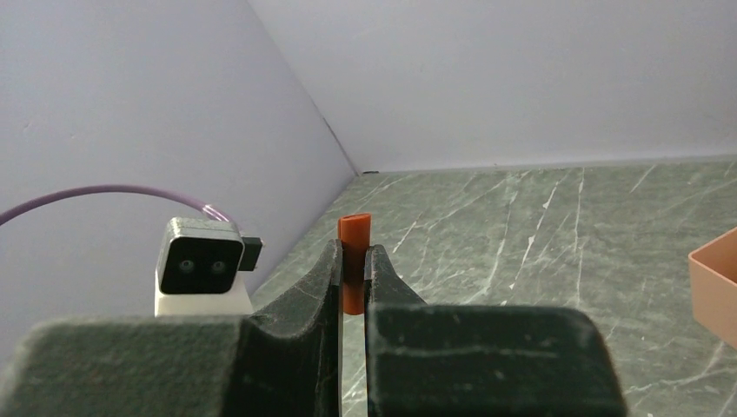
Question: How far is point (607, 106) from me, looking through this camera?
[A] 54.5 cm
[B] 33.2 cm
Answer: A

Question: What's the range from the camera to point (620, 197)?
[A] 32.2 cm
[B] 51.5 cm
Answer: B

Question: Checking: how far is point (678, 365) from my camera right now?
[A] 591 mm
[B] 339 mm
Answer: B

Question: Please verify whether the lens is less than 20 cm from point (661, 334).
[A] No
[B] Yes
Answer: A

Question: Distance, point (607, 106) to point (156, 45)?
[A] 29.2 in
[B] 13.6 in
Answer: A

